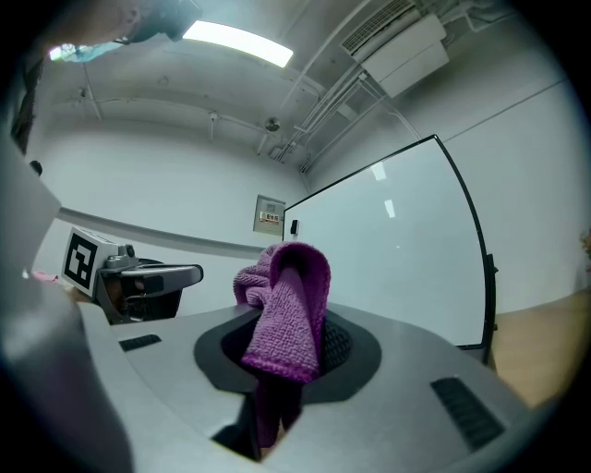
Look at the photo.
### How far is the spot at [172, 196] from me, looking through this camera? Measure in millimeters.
1361 mm

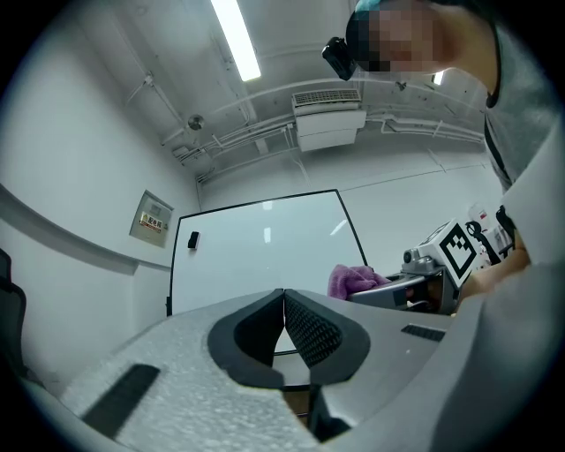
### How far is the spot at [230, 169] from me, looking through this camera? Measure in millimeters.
2235 mm

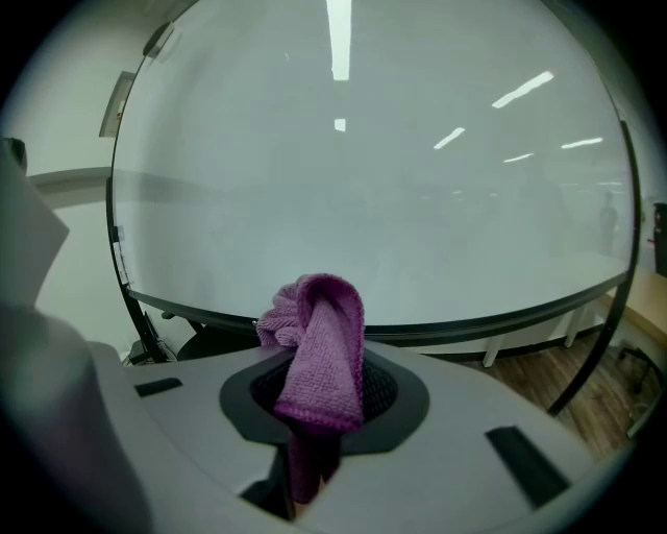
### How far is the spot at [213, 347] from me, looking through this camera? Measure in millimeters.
544 mm

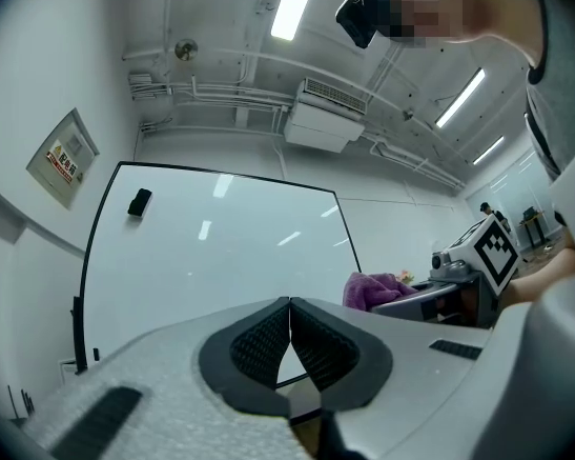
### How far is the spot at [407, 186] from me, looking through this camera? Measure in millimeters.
2736 mm

